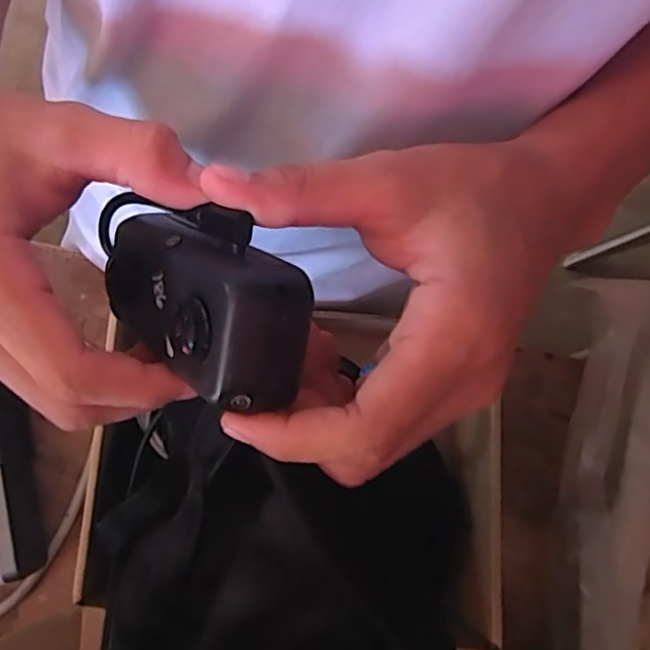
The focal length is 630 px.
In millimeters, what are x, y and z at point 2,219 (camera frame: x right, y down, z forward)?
(-105, -35, 189)

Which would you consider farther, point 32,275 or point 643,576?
point 643,576

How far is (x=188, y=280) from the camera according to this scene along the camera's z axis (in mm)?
200

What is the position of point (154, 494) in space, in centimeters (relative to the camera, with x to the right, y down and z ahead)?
(-11.1, 10.8, 39.8)

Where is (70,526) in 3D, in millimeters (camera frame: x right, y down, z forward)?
(-194, 151, 459)

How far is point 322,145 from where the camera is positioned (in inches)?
11.11

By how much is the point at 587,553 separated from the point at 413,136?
13.07 inches

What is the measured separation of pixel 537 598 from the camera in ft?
1.61

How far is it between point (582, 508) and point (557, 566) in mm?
44

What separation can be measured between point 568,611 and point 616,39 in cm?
36.5

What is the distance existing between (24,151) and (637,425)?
18.65 inches

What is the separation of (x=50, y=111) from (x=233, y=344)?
0.10 m

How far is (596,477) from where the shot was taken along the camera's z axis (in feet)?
1.63

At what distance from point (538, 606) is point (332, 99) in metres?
0.40

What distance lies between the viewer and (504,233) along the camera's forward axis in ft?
0.70

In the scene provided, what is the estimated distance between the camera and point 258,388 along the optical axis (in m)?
0.19

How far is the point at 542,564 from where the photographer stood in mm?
496

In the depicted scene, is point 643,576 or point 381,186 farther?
point 643,576

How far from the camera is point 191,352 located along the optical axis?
0.20m

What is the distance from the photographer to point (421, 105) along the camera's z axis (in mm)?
250
